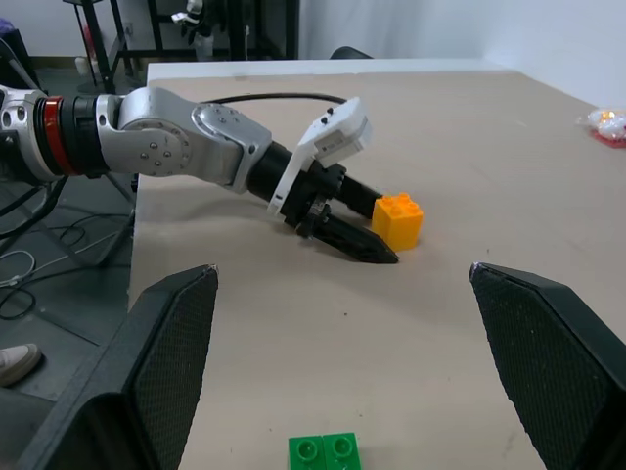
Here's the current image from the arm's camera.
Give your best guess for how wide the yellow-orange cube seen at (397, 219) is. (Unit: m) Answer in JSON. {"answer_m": 0.042}
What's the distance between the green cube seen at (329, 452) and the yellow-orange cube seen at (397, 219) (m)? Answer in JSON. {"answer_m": 0.193}
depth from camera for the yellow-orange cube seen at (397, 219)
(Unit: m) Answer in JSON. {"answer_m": 0.318}
